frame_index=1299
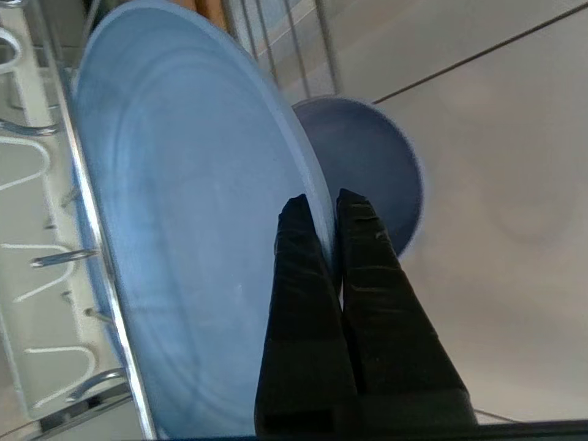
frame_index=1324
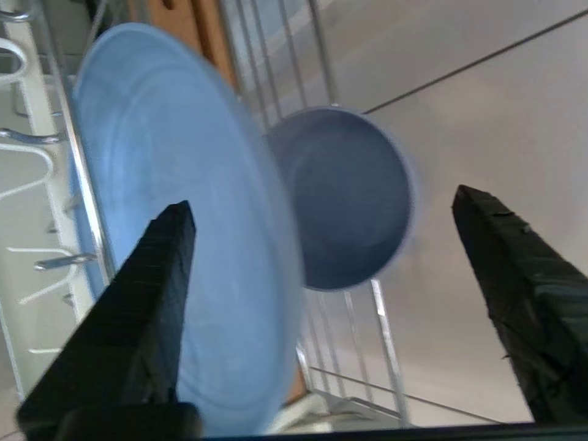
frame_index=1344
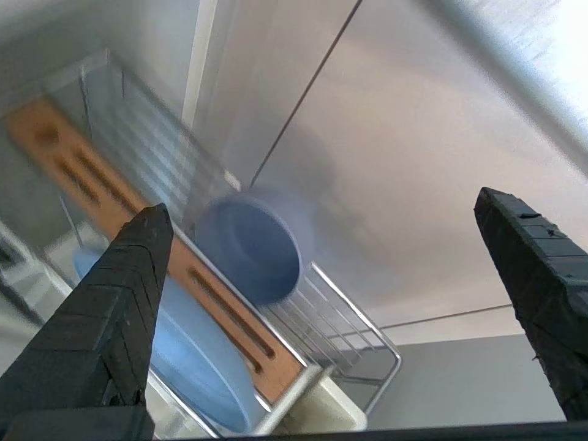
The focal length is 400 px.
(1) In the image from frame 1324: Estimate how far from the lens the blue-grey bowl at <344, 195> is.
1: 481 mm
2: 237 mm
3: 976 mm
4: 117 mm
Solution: 2
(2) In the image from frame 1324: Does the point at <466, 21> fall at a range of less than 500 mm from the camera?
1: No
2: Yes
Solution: 2
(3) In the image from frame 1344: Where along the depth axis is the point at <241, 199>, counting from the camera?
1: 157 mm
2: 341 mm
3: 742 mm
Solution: 2
